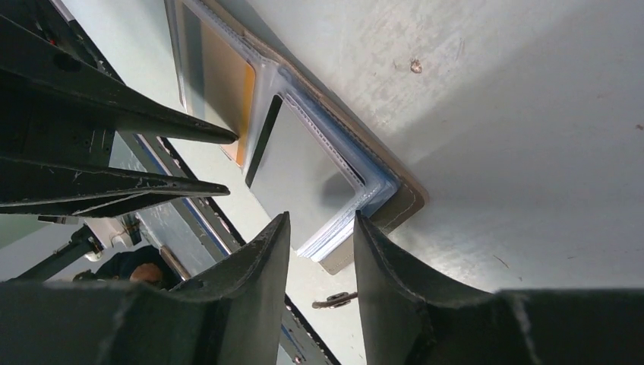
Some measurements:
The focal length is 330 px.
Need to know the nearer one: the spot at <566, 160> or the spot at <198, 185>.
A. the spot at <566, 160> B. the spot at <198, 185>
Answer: A
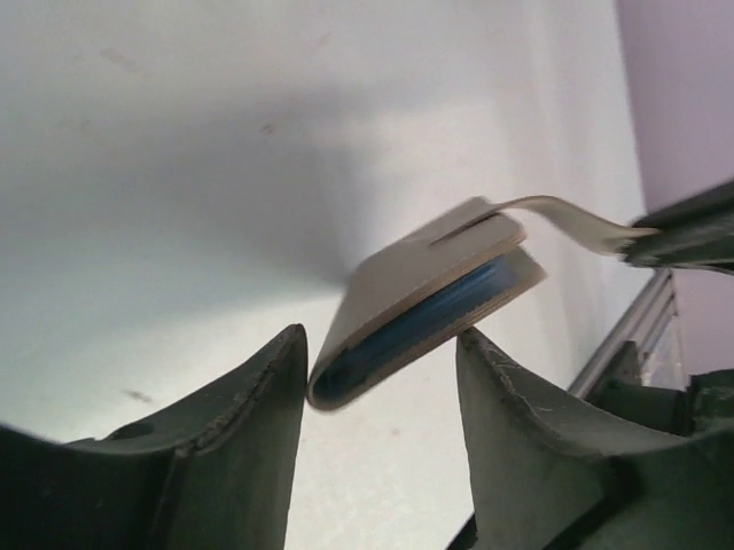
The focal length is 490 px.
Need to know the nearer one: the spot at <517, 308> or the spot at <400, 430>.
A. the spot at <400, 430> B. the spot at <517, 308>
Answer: A
